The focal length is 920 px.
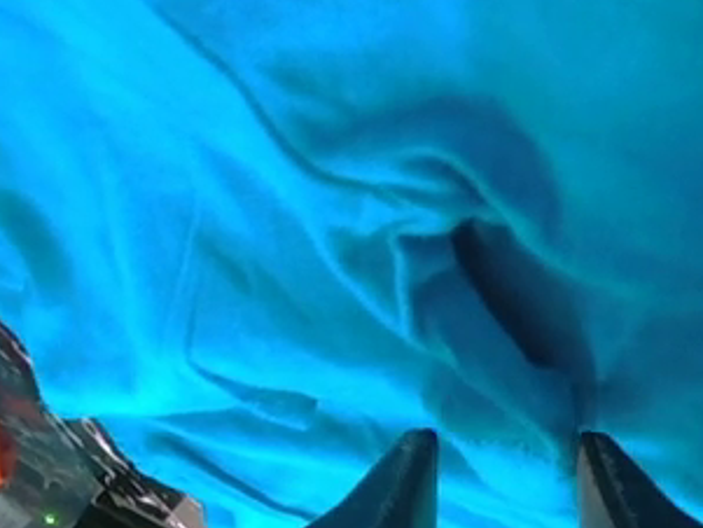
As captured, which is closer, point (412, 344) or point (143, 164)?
point (412, 344)

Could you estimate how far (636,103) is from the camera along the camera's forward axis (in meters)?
0.09

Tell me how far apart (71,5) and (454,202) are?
68 millimetres

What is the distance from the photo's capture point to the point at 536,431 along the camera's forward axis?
136mm

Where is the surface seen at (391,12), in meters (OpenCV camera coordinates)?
(0.004, -0.026, 0.099)

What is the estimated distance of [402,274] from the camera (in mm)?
122

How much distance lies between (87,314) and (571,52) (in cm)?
16.7

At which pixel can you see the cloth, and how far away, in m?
[507, 286], 0.125 m

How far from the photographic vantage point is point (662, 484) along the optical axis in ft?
0.46

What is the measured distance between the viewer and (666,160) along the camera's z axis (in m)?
0.09

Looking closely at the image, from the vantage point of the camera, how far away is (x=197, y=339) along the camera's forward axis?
17.5 centimetres

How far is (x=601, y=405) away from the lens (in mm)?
134

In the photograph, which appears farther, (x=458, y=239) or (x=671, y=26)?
(x=458, y=239)

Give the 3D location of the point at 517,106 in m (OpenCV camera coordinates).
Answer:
(0.018, -0.017, 0.098)

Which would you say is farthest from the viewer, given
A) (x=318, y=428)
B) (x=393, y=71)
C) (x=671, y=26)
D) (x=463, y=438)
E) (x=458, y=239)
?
(x=318, y=428)

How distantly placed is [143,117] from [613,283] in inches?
3.38

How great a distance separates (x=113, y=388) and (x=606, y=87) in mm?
162

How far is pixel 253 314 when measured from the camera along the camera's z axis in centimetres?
16.2
